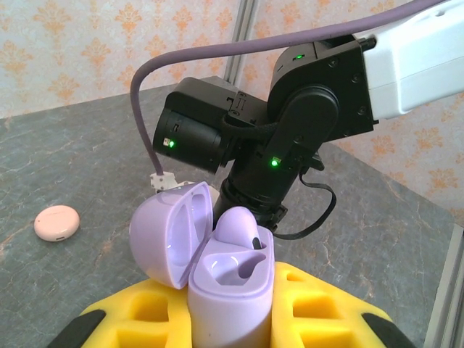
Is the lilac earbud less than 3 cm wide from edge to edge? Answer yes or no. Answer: Yes
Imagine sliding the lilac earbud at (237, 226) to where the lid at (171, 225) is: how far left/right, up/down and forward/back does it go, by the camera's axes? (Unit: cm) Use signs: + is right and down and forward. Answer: (-1.6, -0.3, -1.7)
